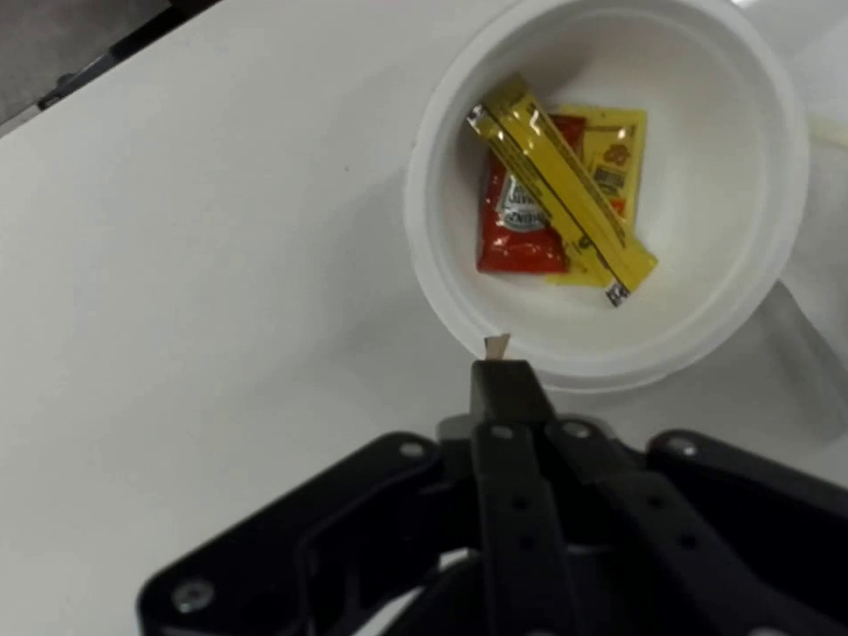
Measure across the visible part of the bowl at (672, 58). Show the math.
Physical size ≈ 15.1 cm
Edges: (405, 196), (805, 196)
Apparent size = 805 − 405 = 400 px
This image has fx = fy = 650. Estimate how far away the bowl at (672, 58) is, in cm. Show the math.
Depth = focal length × physical size / apparent size = 650 × 15.1 / 400 = 24.5 cm
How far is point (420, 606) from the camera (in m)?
0.09
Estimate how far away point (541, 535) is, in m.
0.09
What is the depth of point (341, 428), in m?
0.32
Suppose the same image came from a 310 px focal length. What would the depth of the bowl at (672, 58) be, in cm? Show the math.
Depth = focal length × physical size / apparent size = 310 × 15.1 / 400 = 11.7 cm
